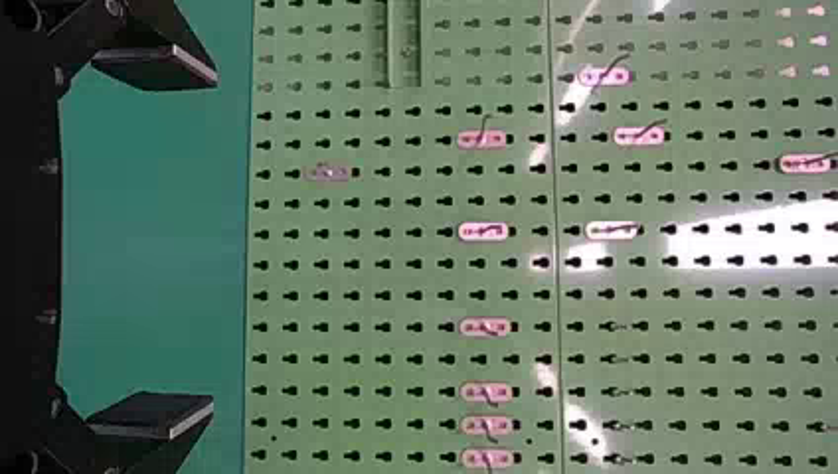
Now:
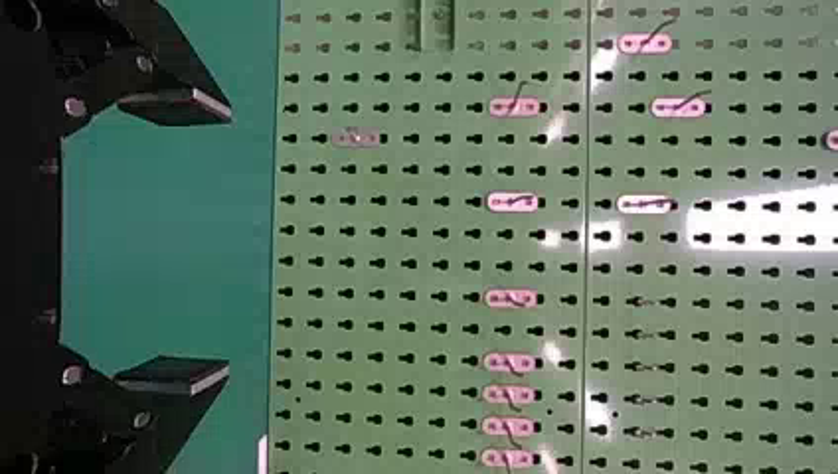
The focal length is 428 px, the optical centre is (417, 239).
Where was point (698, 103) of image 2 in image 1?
[657, 131]
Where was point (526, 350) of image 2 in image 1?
[503, 379]
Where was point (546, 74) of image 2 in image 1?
[511, 107]
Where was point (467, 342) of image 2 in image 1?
[443, 373]
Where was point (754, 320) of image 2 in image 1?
[725, 341]
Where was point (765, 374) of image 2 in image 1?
[740, 394]
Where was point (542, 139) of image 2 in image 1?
[510, 169]
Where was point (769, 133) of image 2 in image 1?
[726, 158]
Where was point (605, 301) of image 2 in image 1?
[579, 326]
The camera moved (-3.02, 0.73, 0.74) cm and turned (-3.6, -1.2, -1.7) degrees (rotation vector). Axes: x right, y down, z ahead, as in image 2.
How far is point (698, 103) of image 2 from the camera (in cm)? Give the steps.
Same point in image 1: (657, 131)
Lens distortion: small
Without the rotation = (657, 131) rotated by (3.6, 1.2, 1.7) degrees = (677, 108)
Disparity in x = 677 - 698 = -21 px
Pixels from centre = 677 - 417 = 260 px
Depth = (focal length × move right - pixels from centre × move ahead) / disparity = (428 × (-3.02) - 260 × 0.74) / (-21) = (-1292.56 - 192.4) / (-21) = -1484.96 / (-21) = 70.7 cm
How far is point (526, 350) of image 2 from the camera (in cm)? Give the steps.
Same point in image 1: (503, 379)
Lens distortion: small
Without the rotation = (503, 379) rotated by (3.6, 1.2, 1.7) degrees = (507, 353)
Disparity in x = 507 - 526 = -19 px
Pixels from centre = 507 - 417 = 90 px
Depth = (focal length × move right - pixels from centre × move ahead) / disparity = (428 × (-3.02) - 90 × 0.74) / (-19) = (-1292.56 - 66.6) / (-19) = -1359.16 / (-19) = 71.5 cm
